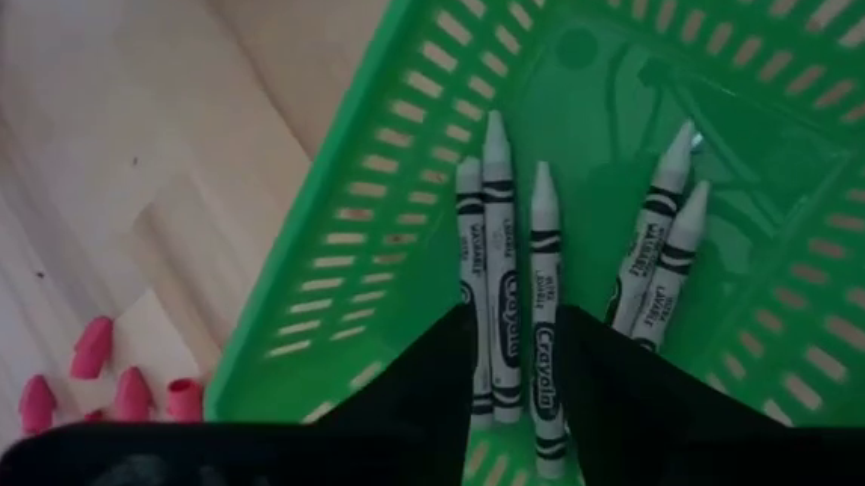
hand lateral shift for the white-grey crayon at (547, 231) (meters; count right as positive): +0.011
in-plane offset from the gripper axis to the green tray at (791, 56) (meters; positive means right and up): (+0.069, +0.058)
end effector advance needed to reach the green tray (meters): 0.034
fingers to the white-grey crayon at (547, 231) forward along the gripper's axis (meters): 0.036
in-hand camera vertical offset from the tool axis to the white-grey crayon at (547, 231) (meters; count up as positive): +0.011
